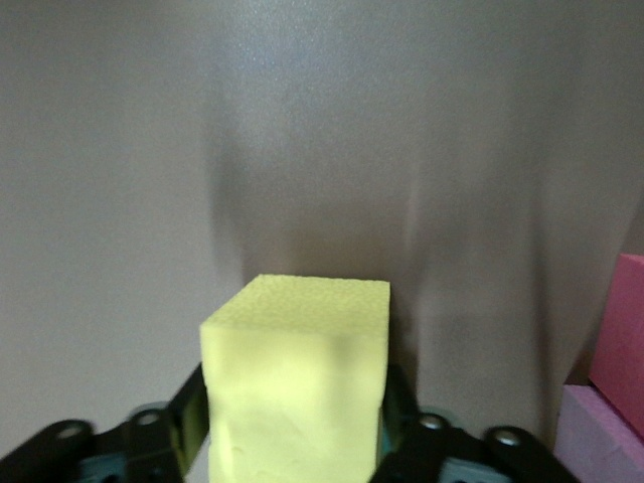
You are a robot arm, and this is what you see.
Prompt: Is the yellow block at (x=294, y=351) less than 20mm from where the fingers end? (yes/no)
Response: No

